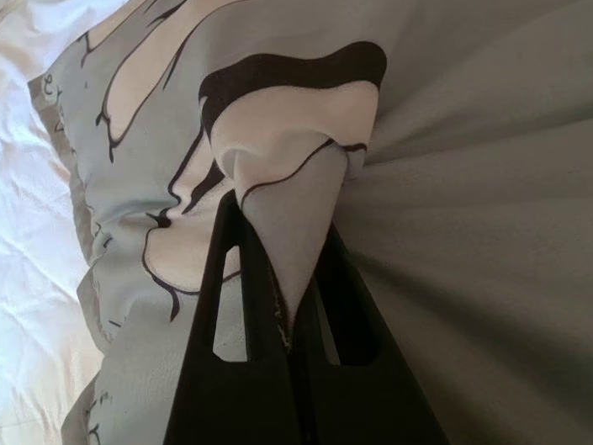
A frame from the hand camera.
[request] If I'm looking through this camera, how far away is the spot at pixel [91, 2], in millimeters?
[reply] 810
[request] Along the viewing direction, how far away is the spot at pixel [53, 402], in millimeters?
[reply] 810
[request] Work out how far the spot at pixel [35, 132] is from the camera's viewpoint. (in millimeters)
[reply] 865
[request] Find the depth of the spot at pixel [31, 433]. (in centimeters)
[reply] 83.4
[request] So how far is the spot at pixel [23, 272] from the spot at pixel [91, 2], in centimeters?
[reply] 45.1
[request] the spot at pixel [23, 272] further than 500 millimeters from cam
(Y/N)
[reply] Y
